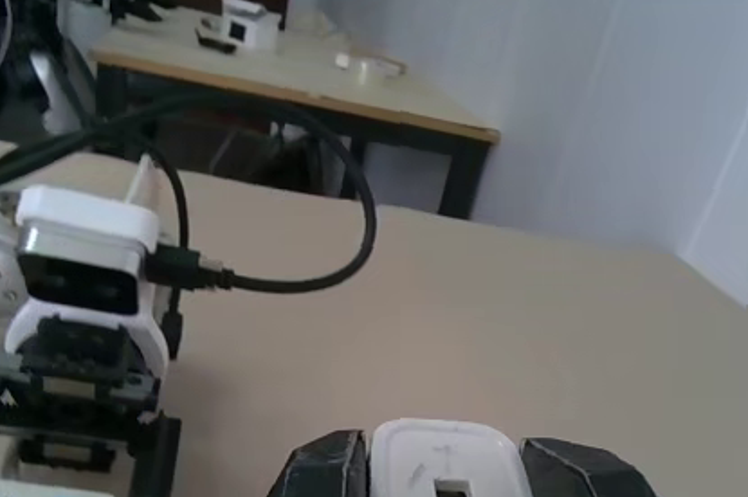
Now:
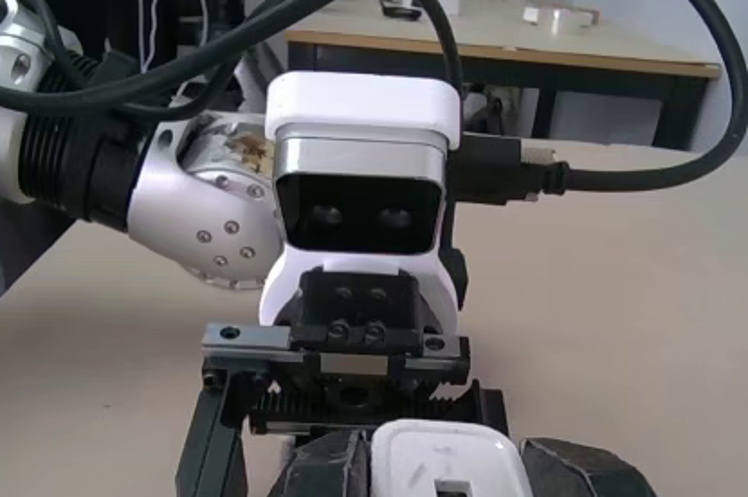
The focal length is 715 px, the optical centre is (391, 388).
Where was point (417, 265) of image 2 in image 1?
[132, 323]
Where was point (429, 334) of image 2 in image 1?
[132, 372]
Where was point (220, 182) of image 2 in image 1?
out of view
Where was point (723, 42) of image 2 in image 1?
[357, 182]
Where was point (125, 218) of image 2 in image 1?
out of view
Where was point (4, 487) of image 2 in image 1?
out of view
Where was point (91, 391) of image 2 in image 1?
out of view
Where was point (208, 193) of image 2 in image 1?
out of view
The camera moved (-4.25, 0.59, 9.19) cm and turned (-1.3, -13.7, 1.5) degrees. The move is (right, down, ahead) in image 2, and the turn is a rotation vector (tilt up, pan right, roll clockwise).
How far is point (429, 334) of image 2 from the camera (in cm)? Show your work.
In image 1: (132, 372)
Lens distortion: small
Without the rotation = (132, 372) rotated by (1.3, 13.7, -1.5) degrees = (313, 361)
Parallax in x = 313 - 429 = -116 px
Pixels from centre = 313 - 391 = -78 px
Depth = (focal length × move right - pixels from centre × move ahead) / parallax = (715 × (-4.25) - (-78) × 9.19) / (-116) = (-3038.75 - (-716.82)) / (-116) = -2321.93 / (-116) = 20.0 cm
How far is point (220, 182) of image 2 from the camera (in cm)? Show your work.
In image 1: out of view, so can't triangulate
Depth ≈ 26.0 cm
